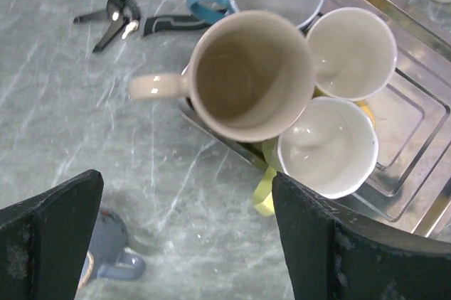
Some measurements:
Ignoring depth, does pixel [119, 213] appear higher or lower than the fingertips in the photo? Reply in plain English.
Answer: Pixel [119, 213] is lower in the photo.
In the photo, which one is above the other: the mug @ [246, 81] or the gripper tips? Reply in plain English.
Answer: The mug @ [246, 81] appears above the gripper tips in the photo.
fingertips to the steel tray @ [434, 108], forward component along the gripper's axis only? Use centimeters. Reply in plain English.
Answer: It's 18.1 centimeters.
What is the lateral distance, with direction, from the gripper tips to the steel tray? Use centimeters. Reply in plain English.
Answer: Should be 28.7 centimeters right.
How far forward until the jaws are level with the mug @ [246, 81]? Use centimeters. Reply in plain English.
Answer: Roughly 18.7 centimeters ahead of the tips.
